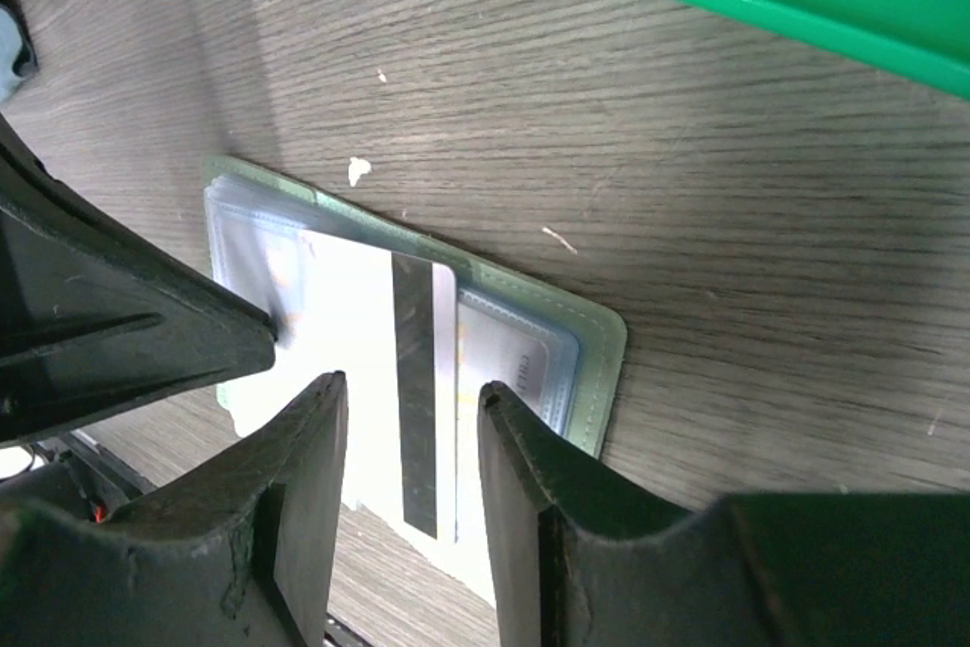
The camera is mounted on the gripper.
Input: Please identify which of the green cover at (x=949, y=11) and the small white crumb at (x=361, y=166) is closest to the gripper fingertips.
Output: small white crumb
